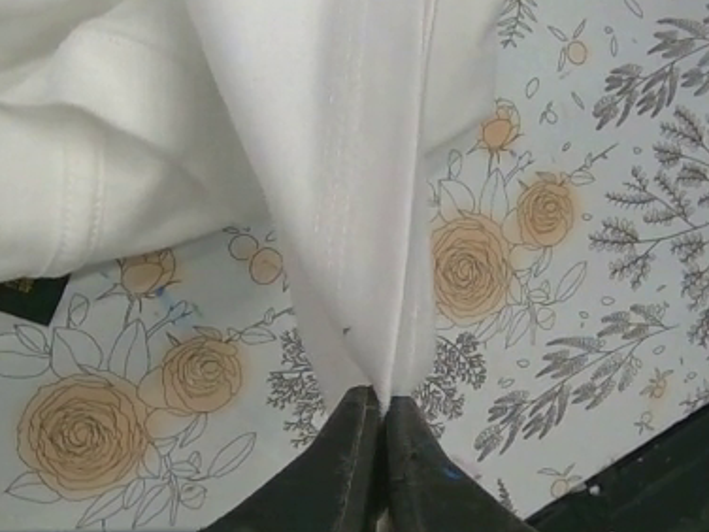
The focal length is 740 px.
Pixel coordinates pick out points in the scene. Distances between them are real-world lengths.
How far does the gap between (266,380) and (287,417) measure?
16 millimetres

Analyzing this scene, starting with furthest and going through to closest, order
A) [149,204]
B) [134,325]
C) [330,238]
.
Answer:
[134,325]
[149,204]
[330,238]

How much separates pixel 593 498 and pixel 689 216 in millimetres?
131

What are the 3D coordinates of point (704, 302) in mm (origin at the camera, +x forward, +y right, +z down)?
(325, 158, 16)

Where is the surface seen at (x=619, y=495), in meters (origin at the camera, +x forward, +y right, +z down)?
(0.315, 0.117, 0.101)

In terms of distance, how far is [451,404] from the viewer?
283mm

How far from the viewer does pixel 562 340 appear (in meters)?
0.299

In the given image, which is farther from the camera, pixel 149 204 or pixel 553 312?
pixel 553 312

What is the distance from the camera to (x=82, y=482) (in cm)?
23.8

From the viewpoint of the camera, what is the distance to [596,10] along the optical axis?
0.980 ft

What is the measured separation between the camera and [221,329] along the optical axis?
0.252m

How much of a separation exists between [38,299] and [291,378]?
8.5 centimetres

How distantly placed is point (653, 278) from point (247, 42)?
232 millimetres

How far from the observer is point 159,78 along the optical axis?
0.678 ft

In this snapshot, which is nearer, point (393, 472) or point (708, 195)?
point (393, 472)

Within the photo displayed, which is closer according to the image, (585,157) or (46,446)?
(46,446)

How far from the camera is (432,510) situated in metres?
0.084

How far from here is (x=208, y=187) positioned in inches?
9.06

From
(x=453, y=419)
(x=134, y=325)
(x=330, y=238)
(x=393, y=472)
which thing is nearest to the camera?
(x=393, y=472)

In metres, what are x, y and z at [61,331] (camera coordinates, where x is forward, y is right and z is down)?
(0.234, -0.092, 0.021)

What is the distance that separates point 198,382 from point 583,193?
16.9 centimetres

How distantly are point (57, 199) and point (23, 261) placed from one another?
20 millimetres

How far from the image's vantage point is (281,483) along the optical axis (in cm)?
9.4
